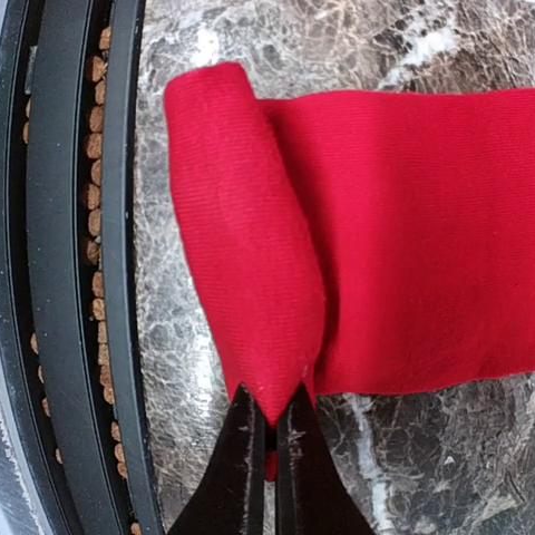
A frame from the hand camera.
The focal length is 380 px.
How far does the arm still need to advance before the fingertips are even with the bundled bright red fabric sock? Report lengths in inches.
1.0
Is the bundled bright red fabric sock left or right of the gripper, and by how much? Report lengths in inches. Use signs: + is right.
1.0
